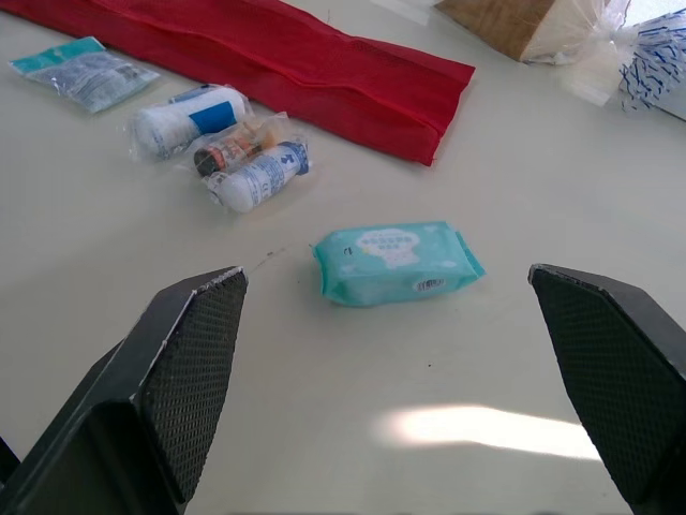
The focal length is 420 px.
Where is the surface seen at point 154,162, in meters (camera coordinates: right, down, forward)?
(-0.150, -0.074, 0.327)

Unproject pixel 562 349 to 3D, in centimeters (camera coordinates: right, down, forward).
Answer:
(4.7, 2.0, 8.9)

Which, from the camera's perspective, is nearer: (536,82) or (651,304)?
(651,304)

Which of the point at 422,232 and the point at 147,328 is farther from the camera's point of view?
the point at 422,232

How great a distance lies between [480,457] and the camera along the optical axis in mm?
218

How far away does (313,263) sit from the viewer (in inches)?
11.14

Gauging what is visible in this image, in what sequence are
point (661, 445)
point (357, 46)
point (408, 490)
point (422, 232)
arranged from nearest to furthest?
point (661, 445)
point (408, 490)
point (422, 232)
point (357, 46)

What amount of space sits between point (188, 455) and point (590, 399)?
7.4 cm

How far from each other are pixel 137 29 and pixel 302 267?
31.9 cm

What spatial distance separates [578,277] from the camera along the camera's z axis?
0.09 meters

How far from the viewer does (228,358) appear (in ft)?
0.29

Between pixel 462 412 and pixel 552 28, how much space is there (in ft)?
1.56

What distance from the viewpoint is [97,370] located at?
0.06 m

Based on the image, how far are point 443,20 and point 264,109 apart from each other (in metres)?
0.34

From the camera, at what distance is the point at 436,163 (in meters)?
0.37

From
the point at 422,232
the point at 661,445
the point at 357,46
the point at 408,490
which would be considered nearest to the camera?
the point at 661,445

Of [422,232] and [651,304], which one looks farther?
[422,232]

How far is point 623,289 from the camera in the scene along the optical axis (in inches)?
3.01

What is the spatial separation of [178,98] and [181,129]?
0.03m

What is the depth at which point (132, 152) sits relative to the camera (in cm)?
33.1

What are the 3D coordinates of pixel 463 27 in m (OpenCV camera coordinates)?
(0.164, -0.314, 0.565)

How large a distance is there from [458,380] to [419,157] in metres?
0.20

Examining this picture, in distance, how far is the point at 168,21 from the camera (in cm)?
42.7
